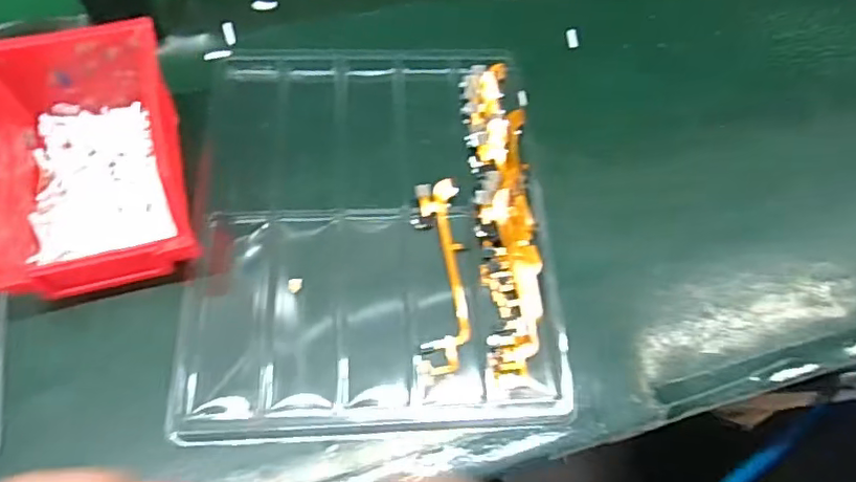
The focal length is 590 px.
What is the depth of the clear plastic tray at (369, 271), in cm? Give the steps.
Opposite edges: (174, 345), (569, 345)
Physical size ~ 25.4 cm
Apparent size = 569 - 174 = 395 px
Depth = focal length * physical size / apparent size = 590 * 25.4 / 395 = 37.9 cm
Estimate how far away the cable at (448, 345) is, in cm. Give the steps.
Opposite edges: (440, 179), (446, 376)
Physical size ~ 12.1 cm
Apparent size = sqrt((446 - 440)**2 + (376 - 179)**2) = 197 px
Depth = focal length * physical size / apparent size = 590 * 12.1 / 197 = 36.2 cm
